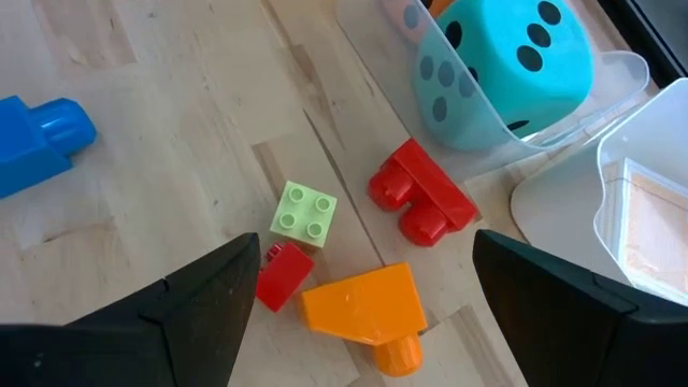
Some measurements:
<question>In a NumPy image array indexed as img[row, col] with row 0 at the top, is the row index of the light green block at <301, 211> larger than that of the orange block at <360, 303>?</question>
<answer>No</answer>
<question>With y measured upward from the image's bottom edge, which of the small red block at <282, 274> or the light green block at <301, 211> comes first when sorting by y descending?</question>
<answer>The light green block</answer>
